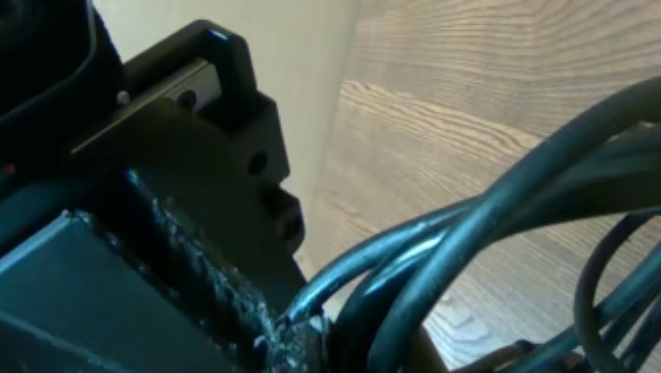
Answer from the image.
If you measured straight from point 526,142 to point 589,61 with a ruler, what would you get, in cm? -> 8.7 cm
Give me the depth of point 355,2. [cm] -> 95.9 cm
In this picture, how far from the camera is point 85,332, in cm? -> 10.5 cm
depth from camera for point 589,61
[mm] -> 440 mm
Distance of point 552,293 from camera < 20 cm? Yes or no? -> No
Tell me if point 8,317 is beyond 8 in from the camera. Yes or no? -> No
